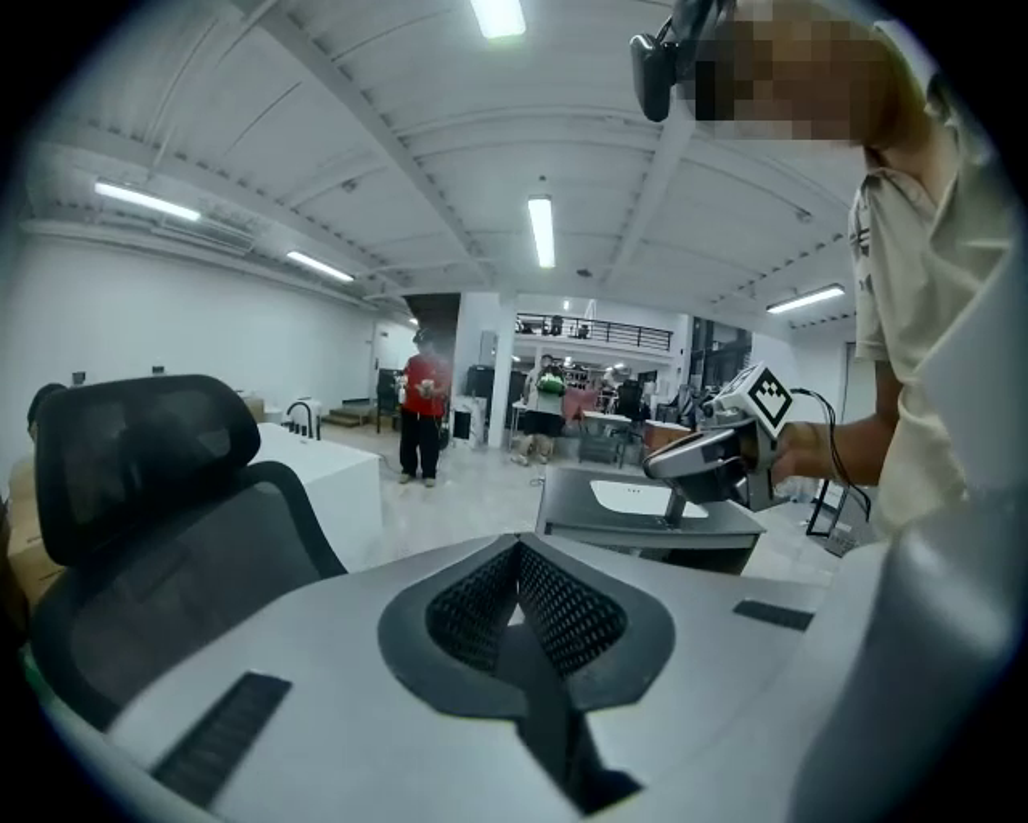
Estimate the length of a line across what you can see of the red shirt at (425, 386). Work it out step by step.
True size: about 54.9 cm
Opposite edges: (420, 414), (431, 357)
Size in pixels = sqrt((431 - 420)^2 + (414 - 357)^2) = 58 px
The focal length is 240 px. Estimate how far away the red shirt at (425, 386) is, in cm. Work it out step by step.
Depth = focal length * true size / size in pixels = 240 * 54.9 / 58 = 227.2 cm
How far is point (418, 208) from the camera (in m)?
2.046
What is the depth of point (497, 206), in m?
2.030
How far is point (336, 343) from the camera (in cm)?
436.2
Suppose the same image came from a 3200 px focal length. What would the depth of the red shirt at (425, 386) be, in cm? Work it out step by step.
Depth = focal length * true size / size in pixels = 3200 * 54.9 / 58 = 3029.0 cm
